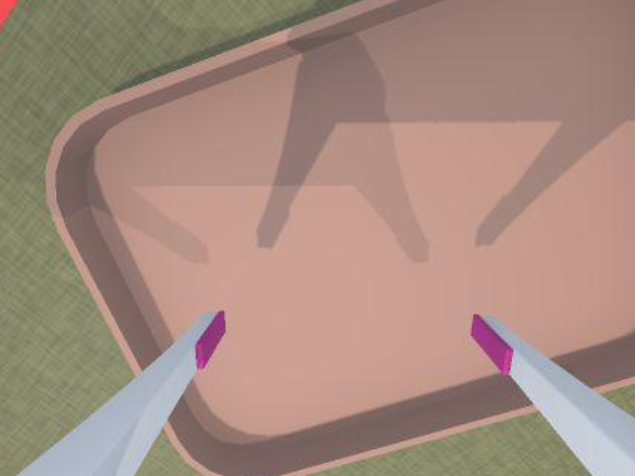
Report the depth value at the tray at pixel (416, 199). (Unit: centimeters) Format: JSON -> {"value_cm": 18.2}
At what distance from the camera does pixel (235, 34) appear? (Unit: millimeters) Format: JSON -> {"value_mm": 169}
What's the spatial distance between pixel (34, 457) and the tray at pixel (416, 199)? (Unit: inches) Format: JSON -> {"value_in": 11.2}
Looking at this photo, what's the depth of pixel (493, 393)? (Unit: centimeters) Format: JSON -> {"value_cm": 20.0}
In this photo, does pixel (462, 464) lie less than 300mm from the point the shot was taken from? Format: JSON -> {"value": true}
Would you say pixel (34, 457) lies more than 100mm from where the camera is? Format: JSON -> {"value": true}
